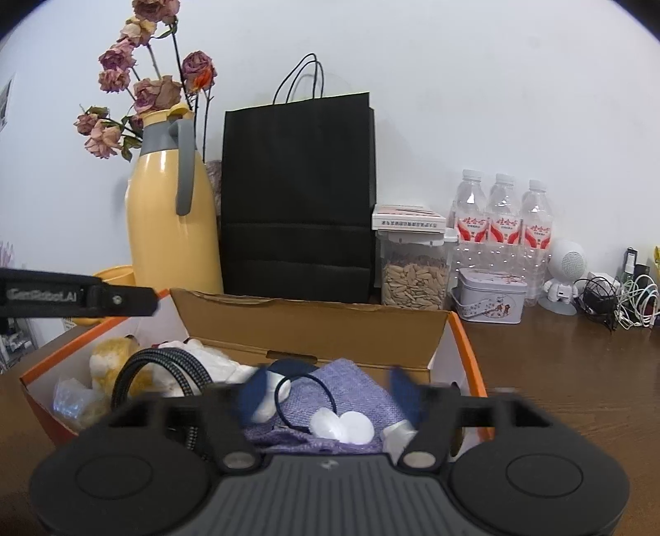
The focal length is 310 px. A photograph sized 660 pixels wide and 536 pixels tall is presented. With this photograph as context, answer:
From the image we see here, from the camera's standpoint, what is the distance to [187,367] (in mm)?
166

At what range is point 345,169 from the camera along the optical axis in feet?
1.355

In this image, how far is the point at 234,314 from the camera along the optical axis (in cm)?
33.2

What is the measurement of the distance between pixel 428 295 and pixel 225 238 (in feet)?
1.122

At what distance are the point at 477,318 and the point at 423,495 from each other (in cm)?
42.4

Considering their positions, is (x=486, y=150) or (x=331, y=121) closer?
(x=331, y=121)

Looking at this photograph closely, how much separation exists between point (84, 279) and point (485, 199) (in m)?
0.544

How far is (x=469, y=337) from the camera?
377 mm

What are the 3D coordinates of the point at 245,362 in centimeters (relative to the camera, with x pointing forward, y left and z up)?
(32.4, 9.4, -7.1)

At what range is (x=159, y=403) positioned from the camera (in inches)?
2.96

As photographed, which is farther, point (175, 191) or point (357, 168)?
point (357, 168)

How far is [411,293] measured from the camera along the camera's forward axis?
0.438 metres

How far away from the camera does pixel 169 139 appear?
1.099ft

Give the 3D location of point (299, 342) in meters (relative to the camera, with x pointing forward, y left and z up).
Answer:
(0.327, 0.034, -0.049)

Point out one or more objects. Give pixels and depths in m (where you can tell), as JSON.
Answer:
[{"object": "open cardboard box", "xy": [314, 326], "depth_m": 0.316}, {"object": "wooden table", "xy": [557, 371], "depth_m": 0.286}, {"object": "braided cable", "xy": [165, 371]}, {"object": "purple cloth", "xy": [355, 388], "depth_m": 0.240}, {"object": "black paper bag", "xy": [297, 198], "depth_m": 0.450}, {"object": "dark hair tie", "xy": [305, 396]}]

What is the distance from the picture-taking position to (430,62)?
413mm

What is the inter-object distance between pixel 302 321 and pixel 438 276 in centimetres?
21.6

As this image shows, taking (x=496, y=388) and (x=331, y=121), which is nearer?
(x=496, y=388)
